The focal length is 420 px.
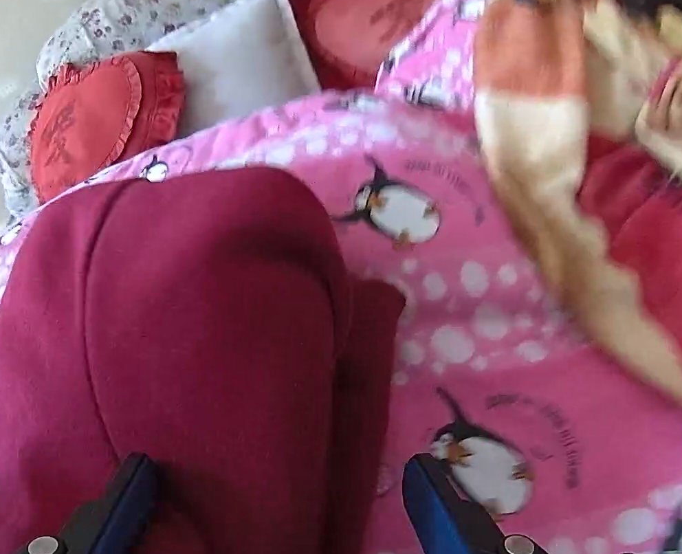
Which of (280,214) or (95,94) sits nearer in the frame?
(280,214)

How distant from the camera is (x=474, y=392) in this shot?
172 millimetres

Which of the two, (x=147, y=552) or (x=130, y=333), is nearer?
(x=147, y=552)

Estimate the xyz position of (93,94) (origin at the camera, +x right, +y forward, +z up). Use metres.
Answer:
(-0.399, 0.589, 0.334)

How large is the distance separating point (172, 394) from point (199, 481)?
0.03m

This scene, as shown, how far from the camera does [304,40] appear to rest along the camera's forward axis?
69.6cm

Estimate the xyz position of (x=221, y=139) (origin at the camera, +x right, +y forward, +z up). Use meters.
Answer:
(-0.097, 0.338, 0.120)

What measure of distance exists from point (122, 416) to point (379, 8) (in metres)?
0.76

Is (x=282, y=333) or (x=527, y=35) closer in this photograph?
(x=282, y=333)

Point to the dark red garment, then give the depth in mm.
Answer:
(188, 304), 120 mm

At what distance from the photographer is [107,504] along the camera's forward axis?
72 millimetres

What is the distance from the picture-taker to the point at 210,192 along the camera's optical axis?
141 millimetres

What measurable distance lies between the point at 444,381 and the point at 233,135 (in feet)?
0.87

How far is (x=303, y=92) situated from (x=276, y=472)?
2.238 ft

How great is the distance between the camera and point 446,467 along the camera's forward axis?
154mm

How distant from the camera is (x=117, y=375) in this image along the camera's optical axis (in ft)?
0.38

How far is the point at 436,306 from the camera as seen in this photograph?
193mm

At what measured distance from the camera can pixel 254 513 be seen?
0.310ft
